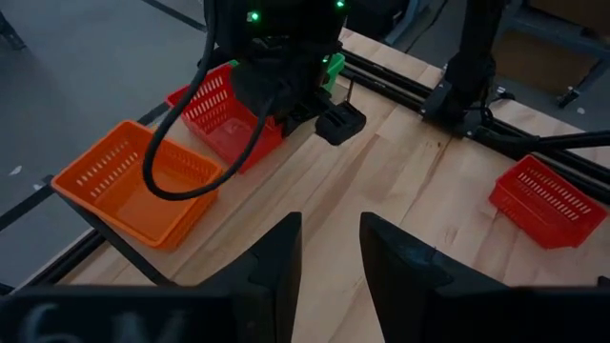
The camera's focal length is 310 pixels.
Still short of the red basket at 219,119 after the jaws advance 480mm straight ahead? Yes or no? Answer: No
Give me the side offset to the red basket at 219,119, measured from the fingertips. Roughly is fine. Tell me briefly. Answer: Maybe 148mm to the left.
